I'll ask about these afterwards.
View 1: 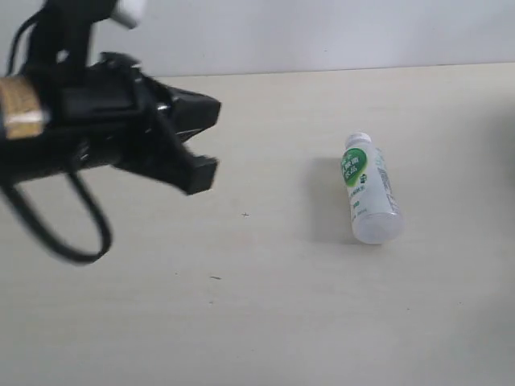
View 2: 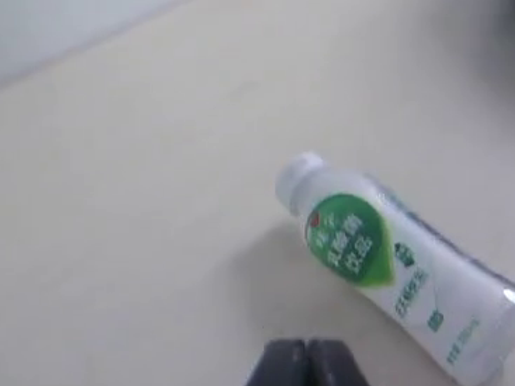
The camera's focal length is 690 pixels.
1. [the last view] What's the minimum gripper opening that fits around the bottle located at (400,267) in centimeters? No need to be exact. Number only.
6
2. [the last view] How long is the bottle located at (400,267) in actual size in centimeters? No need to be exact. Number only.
18
